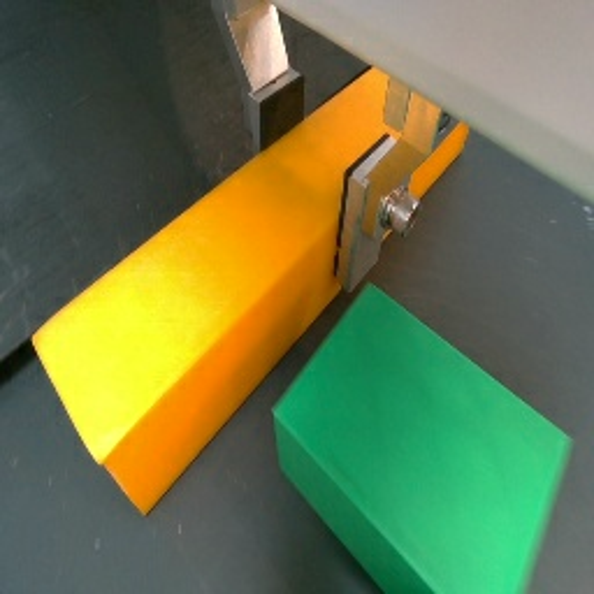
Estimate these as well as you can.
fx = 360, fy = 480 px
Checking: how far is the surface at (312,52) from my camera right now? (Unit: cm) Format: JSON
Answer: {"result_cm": 20.9}
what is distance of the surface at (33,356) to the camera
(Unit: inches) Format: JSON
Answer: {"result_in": 5.6}
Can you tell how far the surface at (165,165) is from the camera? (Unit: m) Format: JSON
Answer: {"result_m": 0.163}
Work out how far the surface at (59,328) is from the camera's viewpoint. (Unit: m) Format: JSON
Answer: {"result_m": 0.099}
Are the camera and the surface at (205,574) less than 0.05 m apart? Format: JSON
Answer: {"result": false}
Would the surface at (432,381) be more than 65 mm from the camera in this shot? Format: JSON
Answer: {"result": true}
